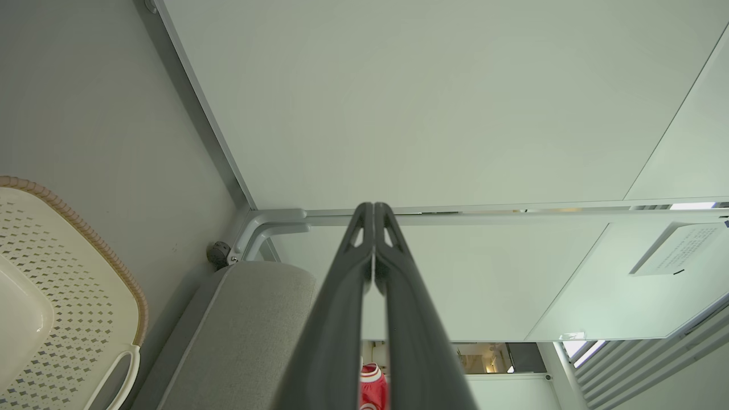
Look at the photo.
What is the distance between the spot at x=290, y=94 and the clothing at x=373, y=385, measured point to point? (Unit: mm) Answer: 679 mm.
Is it the basket at x=68, y=296 or the clothing at x=373, y=385 that's farther from the camera? Answer: The clothing.
Looking at this photo, would you say the spot at x=209, y=392 is nearer to the camera than the spot at x=290, y=94? Reply YES or NO. Answer: YES.
Can you see whether the spot at x=271, y=39 or the spot at x=514, y=332 is farther from the camera? Answer: The spot at x=514, y=332.
Depth estimate for the spot at x=417, y=78, please. (Unit: mm) Answer: 609 mm.
